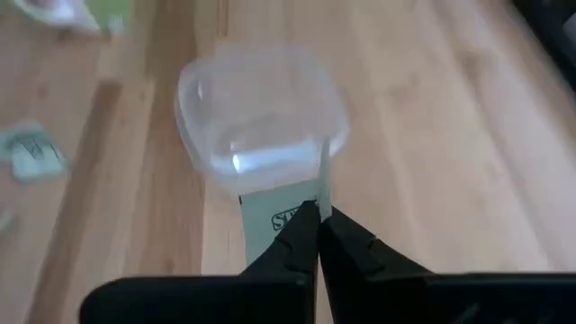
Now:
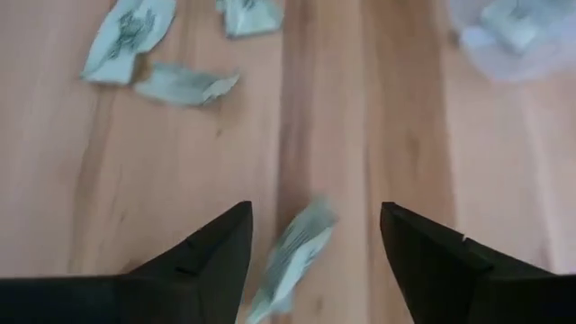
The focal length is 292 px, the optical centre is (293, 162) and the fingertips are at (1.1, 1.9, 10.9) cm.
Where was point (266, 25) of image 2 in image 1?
[53, 169]
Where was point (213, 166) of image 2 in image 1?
out of view
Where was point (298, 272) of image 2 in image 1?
out of view
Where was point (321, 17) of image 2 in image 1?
[107, 158]
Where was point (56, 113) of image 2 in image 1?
out of view
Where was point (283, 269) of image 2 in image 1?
out of view
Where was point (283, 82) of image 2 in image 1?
[58, 216]
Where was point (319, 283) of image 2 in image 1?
out of view
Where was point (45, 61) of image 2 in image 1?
out of view
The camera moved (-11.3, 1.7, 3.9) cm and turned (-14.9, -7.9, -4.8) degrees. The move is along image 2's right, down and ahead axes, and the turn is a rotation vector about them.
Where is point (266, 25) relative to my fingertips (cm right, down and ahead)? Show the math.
Match in image 1: (53, 169)
Lens distortion: small
Corrected for the turn = (53, 169) rotated by (14.9, 7.9, 4.8) degrees = (110, 77)
Shift in x = 110 - 266 = -156 px
Pixels from centre = 110 - 293 = -183 px
Depth = (focal length · move right - pixels from centre · move ahead) / shift = (292 · (-11.3) - (-183) · 3.9) / (-156) = (-3299.6 - (-713.7)) / (-156) = -2585.9 / (-156) = 16.6 cm
Right of the camera = (x - centre x) · depth / focal length = (266 - 293) · 16.6 / 292 = -1.5 cm
Down from the camera = (y - centre y) · depth / focal length = (25 - 162) · 16.6 / 292 = -7.8 cm
Offset = (right, down, depth) - fingertips = (-1.5, -7.8, 16.6) - (1.1, 1.9, 10.9) = (-2.6, -9.7, 5.7) cm
Is that point where the fingertips would close? no
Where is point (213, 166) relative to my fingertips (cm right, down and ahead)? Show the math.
Match in image 1: out of view, so can't triangulate
Depth by eye ≈ 14.6 cm
Right of the camera = (x - centre x) · depth / focal length = (213 - 293) · 14.6 / 292 = -4.0 cm
Down from the camera = (y - centre y) · depth / focal length = (166 - 162) · 14.6 / 292 = 0.2 cm
Offset = (right, down, depth) - fingertips = (-4.0, 0.2, 14.6) - (1.1, 1.9, 10.9) = (-5.1, -1.7, 3.7) cm
Is that point where the fingertips would close? no
